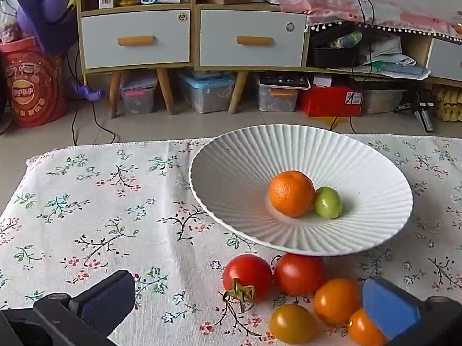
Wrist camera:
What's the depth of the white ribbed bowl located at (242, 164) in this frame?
36.7 cm

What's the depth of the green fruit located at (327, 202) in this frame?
31.7 cm

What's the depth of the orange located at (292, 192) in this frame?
31.3 cm

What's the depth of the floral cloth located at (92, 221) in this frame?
31.7 cm

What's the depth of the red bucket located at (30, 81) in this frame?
105.1 cm

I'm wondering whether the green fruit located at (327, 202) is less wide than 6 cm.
Yes

